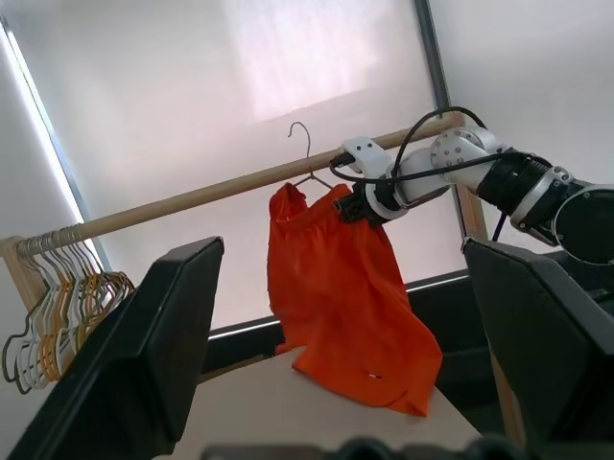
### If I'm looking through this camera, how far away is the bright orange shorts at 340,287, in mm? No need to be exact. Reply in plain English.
I'd say 576 mm.

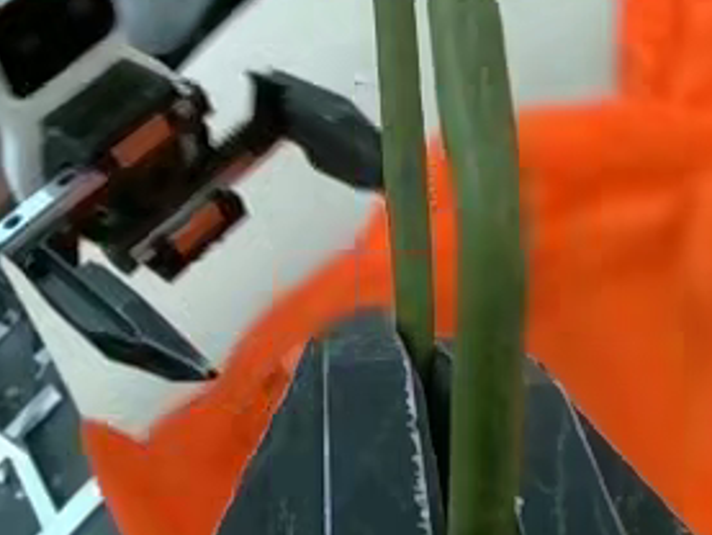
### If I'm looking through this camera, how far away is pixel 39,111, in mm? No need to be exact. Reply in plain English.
I'd say 296 mm.

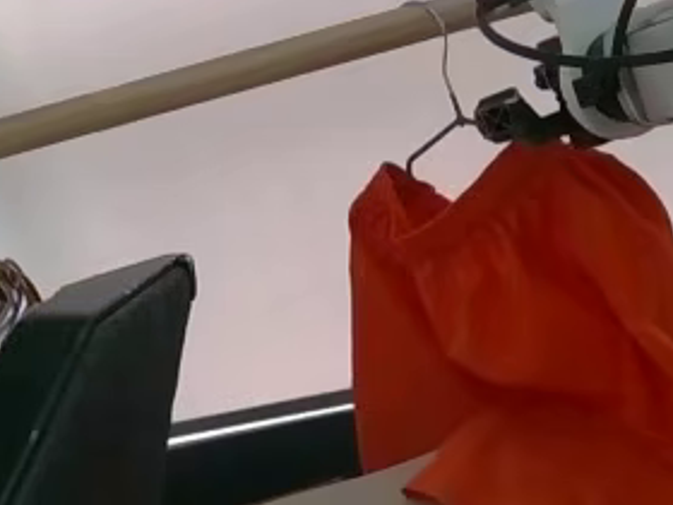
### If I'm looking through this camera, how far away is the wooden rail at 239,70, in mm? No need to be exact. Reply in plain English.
I'd say 672 mm.

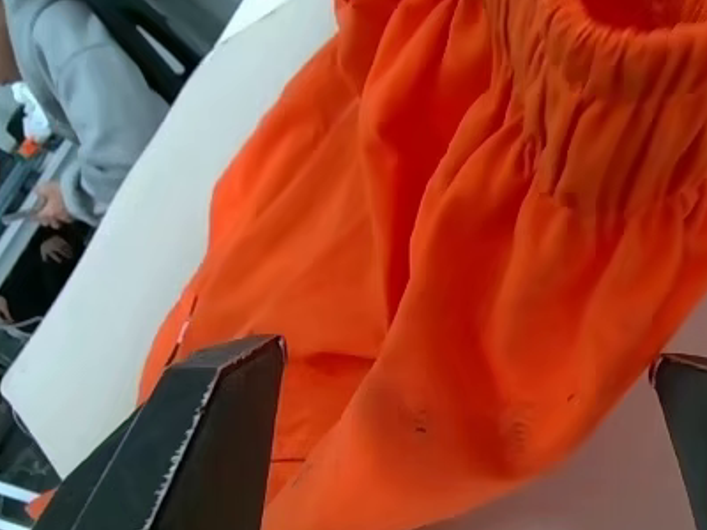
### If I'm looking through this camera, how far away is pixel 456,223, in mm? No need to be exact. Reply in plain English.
I'd say 108 mm.

